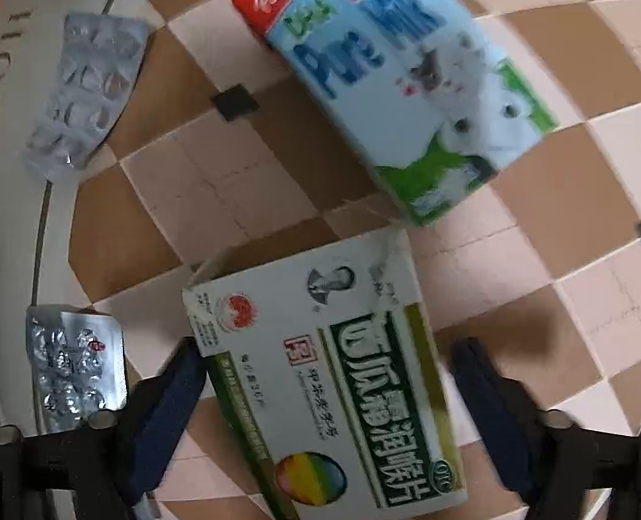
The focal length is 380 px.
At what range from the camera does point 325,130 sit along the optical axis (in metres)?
0.114

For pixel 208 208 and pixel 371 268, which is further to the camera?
pixel 208 208

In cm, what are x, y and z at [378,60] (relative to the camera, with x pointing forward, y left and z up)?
(8.3, -1.4, 4.9)

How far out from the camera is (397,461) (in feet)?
0.319

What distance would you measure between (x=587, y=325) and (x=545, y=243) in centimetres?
3.5

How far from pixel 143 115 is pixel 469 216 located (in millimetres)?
120

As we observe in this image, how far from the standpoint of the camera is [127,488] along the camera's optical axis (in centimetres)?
5.4

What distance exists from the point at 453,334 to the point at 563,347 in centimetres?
4.3

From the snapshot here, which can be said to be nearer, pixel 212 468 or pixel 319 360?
pixel 319 360

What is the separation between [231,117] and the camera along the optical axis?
0.117 m

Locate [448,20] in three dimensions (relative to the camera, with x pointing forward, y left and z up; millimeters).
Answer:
(78, -33, 62)

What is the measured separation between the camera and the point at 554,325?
0.356 ft

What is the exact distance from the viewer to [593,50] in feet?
0.315

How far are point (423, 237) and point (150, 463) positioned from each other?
9.7 centimetres

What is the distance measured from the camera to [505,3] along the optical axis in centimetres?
10.0

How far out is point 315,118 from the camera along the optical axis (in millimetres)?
114

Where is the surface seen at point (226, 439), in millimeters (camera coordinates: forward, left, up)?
(126, 35, -68)

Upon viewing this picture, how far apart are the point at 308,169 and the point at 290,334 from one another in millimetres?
52

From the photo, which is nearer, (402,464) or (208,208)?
(402,464)

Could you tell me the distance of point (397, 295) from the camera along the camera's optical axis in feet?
0.301
